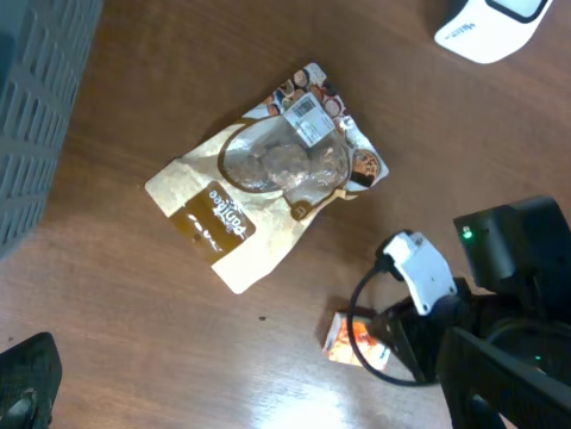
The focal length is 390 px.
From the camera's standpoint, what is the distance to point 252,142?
0.416m

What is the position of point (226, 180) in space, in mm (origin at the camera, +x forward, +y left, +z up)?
(407, 63, 36)

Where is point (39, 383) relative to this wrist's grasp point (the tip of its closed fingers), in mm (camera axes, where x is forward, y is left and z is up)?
(-13, 46, -4)

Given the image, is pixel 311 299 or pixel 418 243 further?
pixel 311 299

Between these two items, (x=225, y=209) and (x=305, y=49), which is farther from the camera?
(x=305, y=49)

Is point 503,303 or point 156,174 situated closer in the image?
point 503,303

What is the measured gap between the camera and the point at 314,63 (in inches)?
17.16

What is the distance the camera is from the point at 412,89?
481 mm

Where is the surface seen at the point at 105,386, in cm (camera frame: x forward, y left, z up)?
(40.8, 19.9, -19.0)

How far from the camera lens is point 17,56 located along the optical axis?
166 mm

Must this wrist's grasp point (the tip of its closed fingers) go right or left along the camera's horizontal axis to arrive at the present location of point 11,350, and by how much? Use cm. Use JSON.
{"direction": "left", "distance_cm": 4.8}

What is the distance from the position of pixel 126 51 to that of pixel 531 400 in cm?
42.8

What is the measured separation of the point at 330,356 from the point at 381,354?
68 millimetres

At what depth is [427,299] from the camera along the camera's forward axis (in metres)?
0.373

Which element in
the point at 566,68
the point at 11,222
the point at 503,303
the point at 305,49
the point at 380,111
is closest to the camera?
the point at 11,222

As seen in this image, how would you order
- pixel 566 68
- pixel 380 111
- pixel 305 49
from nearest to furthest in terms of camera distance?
pixel 305 49, pixel 380 111, pixel 566 68

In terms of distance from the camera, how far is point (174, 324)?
1.389ft

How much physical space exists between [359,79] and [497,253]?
0.844 feet

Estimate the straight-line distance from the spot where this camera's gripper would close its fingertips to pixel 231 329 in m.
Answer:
0.366

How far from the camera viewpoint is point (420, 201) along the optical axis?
19.59 inches

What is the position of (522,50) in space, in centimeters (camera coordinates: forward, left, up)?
(52.0, -30.4, 21.1)

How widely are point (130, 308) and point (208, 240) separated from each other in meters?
0.116

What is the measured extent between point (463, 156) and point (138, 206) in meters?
0.403

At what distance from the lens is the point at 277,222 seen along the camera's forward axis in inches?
16.33

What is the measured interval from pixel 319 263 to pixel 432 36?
0.308 meters

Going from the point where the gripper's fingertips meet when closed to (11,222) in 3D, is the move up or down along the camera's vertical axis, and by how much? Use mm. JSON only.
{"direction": "up", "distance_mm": 29}

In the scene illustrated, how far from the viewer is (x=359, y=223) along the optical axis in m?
0.476
